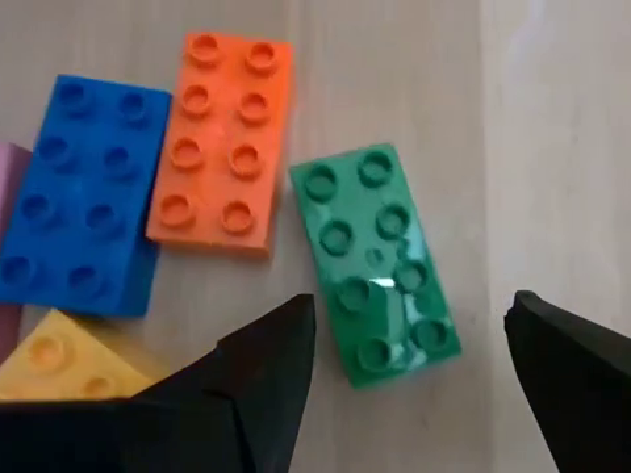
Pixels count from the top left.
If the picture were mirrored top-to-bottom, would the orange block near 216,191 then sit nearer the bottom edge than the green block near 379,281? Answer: yes
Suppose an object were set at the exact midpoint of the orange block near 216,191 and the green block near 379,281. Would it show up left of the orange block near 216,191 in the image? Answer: no
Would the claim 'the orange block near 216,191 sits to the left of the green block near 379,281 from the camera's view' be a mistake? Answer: no
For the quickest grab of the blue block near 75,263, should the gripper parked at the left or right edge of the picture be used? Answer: left
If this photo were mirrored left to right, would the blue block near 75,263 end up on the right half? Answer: yes
